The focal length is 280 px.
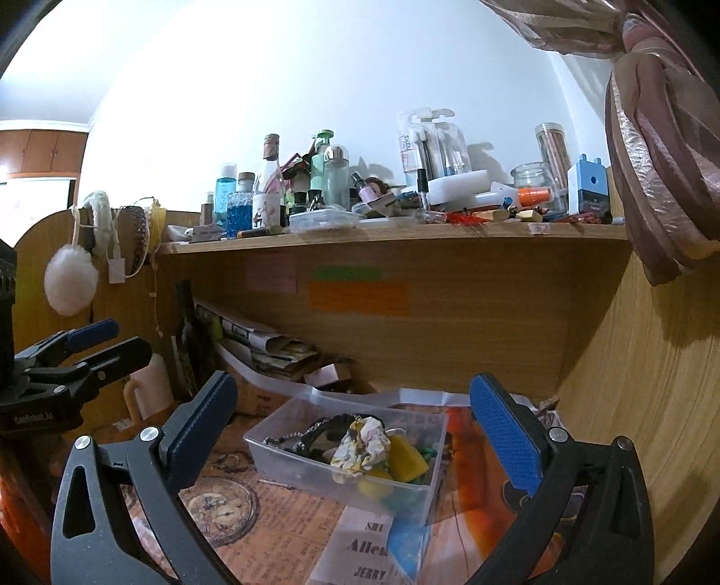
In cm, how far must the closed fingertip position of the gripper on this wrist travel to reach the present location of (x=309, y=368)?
41.3

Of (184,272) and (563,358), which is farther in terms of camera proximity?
(184,272)

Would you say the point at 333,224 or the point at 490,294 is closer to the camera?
the point at 333,224

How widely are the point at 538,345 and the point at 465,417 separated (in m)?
0.197

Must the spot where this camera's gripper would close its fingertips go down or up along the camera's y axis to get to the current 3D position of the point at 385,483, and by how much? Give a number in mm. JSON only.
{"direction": "down", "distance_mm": 165}

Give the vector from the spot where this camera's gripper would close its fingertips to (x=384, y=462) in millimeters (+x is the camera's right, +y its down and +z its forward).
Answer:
(34, 149, 142)

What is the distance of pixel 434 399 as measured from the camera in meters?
0.514

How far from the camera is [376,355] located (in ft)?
1.802

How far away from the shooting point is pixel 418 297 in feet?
1.646

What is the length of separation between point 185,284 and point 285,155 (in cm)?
35.9

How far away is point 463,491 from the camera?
290 millimetres

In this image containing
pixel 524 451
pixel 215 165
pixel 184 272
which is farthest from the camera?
pixel 215 165

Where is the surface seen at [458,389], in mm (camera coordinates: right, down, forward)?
(207, 181, 498)

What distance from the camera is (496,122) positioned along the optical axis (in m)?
0.401

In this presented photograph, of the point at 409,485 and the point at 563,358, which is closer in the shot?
the point at 409,485

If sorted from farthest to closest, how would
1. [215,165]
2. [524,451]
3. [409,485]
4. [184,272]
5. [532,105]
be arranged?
[215,165]
[184,272]
[532,105]
[409,485]
[524,451]

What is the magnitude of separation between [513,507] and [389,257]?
464mm

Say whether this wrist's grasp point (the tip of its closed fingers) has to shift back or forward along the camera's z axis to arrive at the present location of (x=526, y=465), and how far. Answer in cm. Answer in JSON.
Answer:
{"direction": "back", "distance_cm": 7.0}

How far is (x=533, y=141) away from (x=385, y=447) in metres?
0.567

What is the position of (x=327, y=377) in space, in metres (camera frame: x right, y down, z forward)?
(-0.048, 0.151, 0.512)

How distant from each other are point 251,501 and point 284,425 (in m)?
0.148

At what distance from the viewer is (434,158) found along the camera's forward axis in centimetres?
40.9

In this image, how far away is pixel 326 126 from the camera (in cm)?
51.9

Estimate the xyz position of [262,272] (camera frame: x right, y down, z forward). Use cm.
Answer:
(-21.0, -5.8, 62.0)

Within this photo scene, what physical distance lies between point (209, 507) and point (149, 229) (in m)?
0.479

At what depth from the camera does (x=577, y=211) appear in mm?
252

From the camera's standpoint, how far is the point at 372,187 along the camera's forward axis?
0.427m
